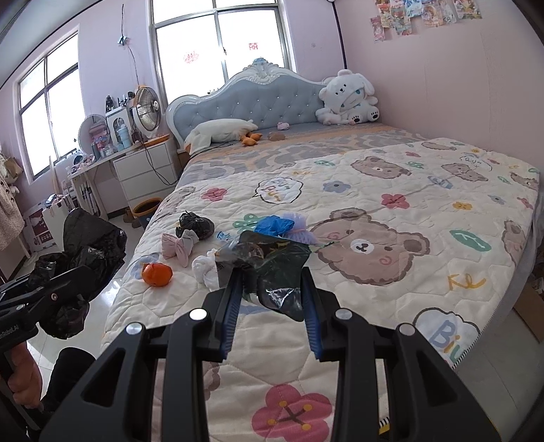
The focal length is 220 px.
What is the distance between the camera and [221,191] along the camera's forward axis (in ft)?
2.202

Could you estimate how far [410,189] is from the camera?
54.7cm

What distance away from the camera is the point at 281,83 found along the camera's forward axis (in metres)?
1.896

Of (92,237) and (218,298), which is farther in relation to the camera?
(92,237)

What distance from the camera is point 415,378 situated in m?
0.042

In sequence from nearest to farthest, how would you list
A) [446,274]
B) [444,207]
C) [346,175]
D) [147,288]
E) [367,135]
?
[446,274] < [147,288] < [444,207] < [346,175] < [367,135]

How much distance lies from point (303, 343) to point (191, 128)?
2.118 m

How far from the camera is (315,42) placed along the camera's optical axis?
181.4cm

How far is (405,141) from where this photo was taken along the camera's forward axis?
1157 mm

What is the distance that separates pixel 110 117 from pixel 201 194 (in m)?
1.959

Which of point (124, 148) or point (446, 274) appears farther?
point (124, 148)

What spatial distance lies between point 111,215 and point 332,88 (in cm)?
295.3

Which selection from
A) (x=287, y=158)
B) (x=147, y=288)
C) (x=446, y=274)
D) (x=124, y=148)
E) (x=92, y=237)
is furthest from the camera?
(x=124, y=148)

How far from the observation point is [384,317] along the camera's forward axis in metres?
0.241

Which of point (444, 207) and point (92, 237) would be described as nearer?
point (92, 237)

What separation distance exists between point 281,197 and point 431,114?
1.590 m

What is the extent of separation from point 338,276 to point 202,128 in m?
1.817

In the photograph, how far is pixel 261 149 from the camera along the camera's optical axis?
1.300 meters

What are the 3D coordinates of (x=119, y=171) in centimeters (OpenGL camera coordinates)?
(-145.9, 46.9, -164.6)

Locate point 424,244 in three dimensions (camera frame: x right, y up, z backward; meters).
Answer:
(0.291, -0.045, -0.337)

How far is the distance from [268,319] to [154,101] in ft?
6.935

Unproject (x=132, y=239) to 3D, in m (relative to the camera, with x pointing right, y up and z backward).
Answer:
(-1.283, -0.175, -1.693)

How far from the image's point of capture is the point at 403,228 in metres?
0.393
